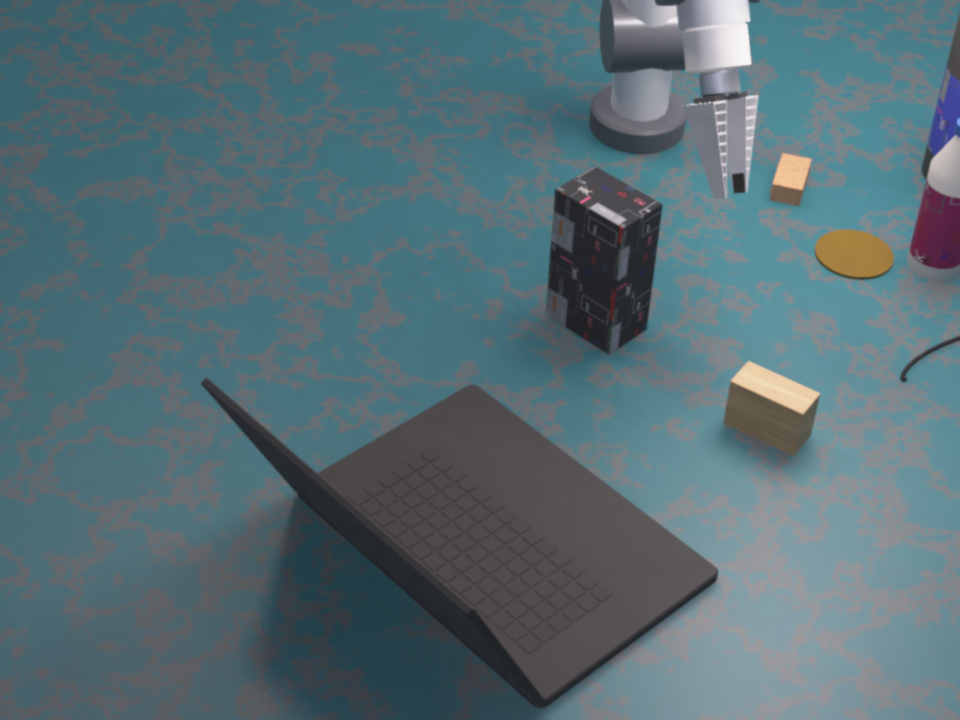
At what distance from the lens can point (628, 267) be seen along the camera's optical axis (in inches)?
72.63

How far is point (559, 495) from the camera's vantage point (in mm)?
1729

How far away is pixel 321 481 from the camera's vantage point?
1.456m

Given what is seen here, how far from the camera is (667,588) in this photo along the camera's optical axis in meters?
1.641

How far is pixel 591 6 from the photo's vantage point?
2.494 m

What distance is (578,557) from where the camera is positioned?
5.469 ft

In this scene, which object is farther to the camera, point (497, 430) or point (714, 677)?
point (497, 430)

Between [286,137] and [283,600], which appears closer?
[283,600]

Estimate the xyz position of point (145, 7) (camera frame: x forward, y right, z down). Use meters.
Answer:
(2.449, -0.477, -0.503)

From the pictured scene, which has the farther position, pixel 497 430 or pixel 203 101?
pixel 203 101

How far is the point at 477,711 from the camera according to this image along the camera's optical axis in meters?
1.539

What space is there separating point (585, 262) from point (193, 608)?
571 millimetres

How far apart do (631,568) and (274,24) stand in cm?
111.2

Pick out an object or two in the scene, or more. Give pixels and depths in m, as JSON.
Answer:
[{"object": "coaster", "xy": [854, 254], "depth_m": 2.061}, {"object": "box", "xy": [602, 259], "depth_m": 1.843}]

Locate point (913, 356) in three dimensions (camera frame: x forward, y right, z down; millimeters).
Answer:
(1929, 487, -4)

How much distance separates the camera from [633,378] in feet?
6.184

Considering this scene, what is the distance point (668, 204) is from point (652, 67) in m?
0.176

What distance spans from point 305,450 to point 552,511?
0.884 ft
